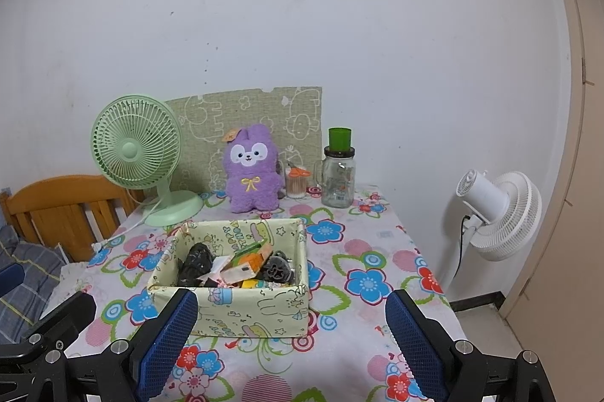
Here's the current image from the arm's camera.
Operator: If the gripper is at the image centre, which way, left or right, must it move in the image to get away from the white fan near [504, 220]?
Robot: left
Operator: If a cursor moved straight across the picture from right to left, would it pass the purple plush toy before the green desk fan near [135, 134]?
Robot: yes
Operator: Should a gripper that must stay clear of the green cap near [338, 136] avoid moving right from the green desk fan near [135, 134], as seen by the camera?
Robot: yes
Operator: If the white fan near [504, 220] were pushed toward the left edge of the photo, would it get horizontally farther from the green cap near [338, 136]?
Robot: no
